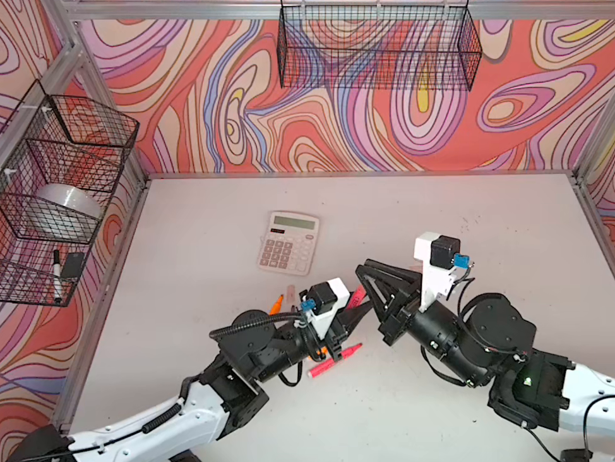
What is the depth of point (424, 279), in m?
0.552
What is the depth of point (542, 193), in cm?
123.9
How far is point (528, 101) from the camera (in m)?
1.135
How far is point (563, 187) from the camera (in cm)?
124.4
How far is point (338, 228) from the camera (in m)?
1.119
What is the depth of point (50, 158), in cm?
77.9
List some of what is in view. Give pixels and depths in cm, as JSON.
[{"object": "silver tape roll", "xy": [88, 201], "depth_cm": 74.7}]
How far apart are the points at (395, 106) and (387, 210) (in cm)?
25.8
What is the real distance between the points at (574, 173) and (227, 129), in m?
0.947
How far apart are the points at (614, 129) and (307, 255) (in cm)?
82.5
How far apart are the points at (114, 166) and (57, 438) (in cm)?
48.4
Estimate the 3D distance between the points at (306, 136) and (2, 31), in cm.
64.1
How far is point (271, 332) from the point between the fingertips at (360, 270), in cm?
14.6
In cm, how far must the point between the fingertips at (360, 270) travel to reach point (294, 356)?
15.1
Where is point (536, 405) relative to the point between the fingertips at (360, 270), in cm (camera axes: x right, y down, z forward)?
18.9, 13.5, -12.7
